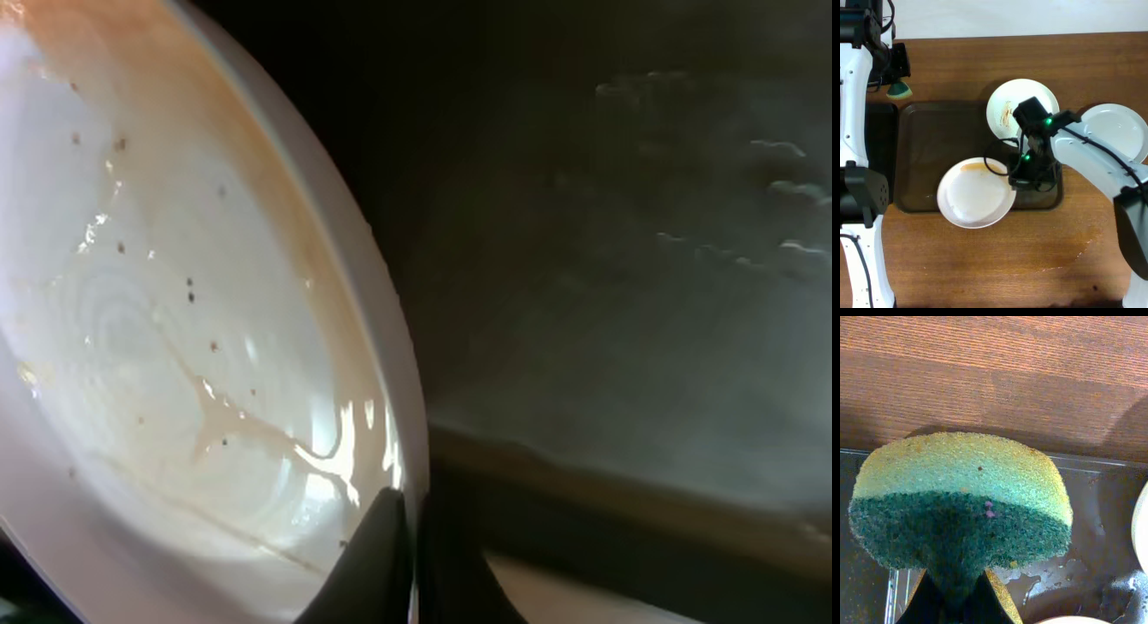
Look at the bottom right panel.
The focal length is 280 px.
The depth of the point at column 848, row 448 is 25 cm.
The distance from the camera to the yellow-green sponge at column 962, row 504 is 7 cm.
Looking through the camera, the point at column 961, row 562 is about 7 cm away.
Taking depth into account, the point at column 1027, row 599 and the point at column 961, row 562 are 27 cm apart.
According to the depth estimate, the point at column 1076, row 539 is 31 cm from the camera.
